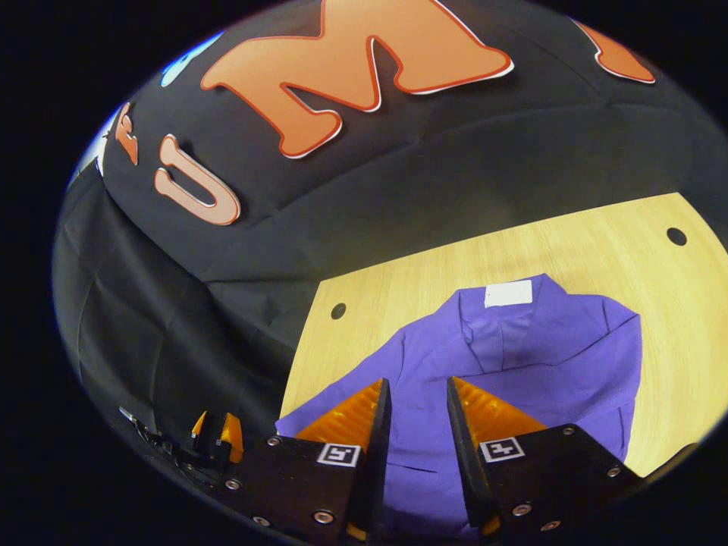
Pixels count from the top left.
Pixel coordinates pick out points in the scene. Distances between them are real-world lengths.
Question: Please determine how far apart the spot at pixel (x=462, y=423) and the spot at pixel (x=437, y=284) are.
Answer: 0.46 metres

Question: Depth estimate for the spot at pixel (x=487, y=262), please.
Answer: 0.47 metres

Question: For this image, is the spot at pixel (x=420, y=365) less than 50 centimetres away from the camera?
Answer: yes

